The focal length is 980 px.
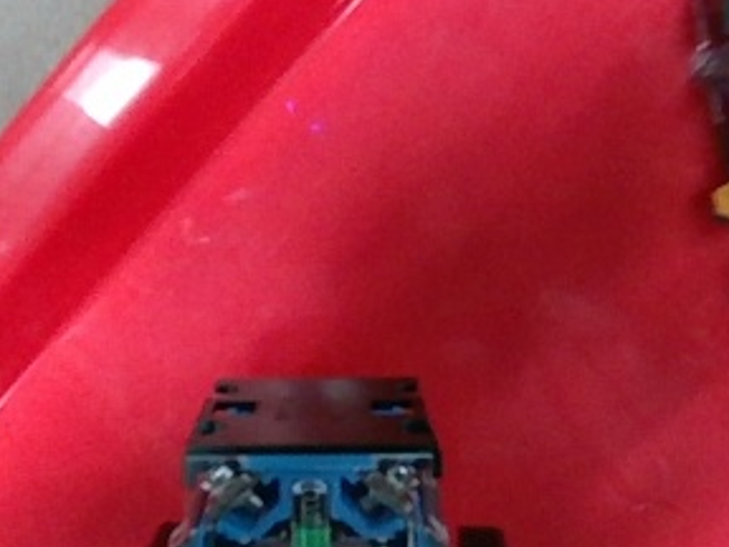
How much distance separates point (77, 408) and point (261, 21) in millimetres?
76

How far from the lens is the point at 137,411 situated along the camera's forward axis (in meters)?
0.174

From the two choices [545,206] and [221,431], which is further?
[545,206]

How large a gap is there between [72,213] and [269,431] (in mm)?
44

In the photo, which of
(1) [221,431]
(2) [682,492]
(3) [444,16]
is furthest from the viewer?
(2) [682,492]

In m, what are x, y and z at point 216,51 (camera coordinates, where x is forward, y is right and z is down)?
(0.141, -0.021, -0.032)

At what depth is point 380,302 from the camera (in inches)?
6.70

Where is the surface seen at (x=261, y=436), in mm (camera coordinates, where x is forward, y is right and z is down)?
(134, -14, 22)

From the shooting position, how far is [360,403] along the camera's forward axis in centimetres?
14.7

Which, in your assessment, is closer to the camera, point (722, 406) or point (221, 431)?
point (221, 431)

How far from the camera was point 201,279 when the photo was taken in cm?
16.8

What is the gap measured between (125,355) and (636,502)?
9.6cm

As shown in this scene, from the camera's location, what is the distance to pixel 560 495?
18.0 cm

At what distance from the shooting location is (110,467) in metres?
0.176

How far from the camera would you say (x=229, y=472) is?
0.132 meters

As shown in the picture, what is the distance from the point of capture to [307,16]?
0.154 m

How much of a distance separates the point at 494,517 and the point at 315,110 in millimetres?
81

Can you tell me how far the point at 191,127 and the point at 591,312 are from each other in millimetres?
75

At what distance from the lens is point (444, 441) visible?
17.7 centimetres

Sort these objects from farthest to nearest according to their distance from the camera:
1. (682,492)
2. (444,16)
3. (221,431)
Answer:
1. (682,492)
2. (444,16)
3. (221,431)

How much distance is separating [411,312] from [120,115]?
6.1cm

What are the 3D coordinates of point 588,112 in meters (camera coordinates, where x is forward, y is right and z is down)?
(0.163, 0.038, -0.027)

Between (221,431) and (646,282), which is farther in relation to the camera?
(646,282)
